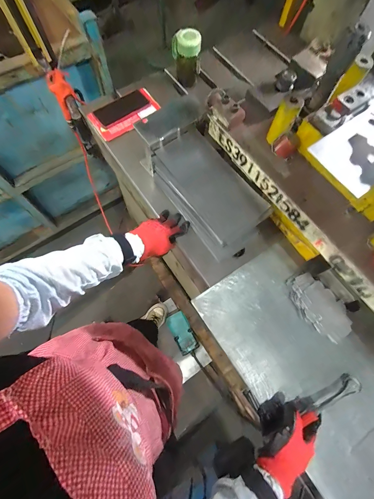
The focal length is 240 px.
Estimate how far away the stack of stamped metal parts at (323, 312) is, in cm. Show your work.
Opposite edges: (292, 280), (347, 335)
True size ≈ 16.8 cm
Size in pixels = √((347 − 292)² + (335 − 280)²) = 78 px
Depth = focal length × true size ÷ size in pixels = 240 × 16.8 ÷ 78 = 51.7 cm
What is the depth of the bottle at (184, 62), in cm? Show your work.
Opposite edges: (189, 27), (185, 88)
True size ≈ 18.5 cm
Size in pixels = √((189 − 185)² + (88 − 27)²) = 61 px
Depth = focal length × true size ÷ size in pixels = 240 × 18.5 ÷ 61 = 72.8 cm
